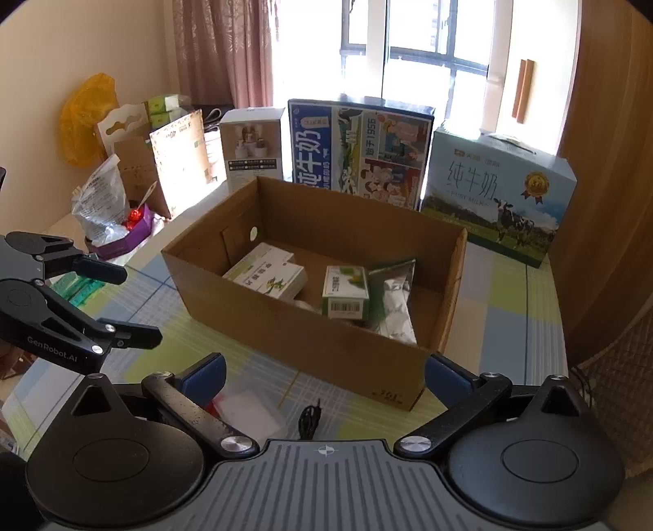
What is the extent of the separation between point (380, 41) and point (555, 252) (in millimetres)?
1293

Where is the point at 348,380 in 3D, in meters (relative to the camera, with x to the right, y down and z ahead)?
(0.023, 0.116, 0.326)

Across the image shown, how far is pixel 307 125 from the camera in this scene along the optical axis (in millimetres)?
528

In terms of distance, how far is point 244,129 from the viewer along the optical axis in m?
0.54

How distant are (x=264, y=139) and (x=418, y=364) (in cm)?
52.2

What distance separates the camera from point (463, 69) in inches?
50.16

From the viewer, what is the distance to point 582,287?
619 mm

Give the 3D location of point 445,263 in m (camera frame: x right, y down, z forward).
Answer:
(0.170, -0.020, 0.411)

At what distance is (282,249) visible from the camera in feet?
1.54

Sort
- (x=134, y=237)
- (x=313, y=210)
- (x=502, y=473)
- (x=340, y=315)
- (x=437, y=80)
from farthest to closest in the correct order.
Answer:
(x=437, y=80)
(x=134, y=237)
(x=313, y=210)
(x=340, y=315)
(x=502, y=473)

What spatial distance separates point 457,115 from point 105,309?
1.77m

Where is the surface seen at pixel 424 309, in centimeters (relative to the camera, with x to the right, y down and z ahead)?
(14.2, 4.7, 42.7)

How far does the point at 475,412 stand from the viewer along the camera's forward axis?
0.206 feet

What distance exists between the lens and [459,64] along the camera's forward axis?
50.02 inches

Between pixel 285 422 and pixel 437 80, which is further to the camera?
pixel 437 80

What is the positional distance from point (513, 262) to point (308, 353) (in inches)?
17.45

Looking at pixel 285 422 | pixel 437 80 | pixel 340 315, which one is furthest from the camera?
pixel 437 80

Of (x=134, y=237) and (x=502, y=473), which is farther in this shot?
(x=134, y=237)

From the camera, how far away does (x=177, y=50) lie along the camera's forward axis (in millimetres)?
1225

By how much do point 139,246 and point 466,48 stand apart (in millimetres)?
1920

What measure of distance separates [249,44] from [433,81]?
1026mm

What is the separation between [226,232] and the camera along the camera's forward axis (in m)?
0.43
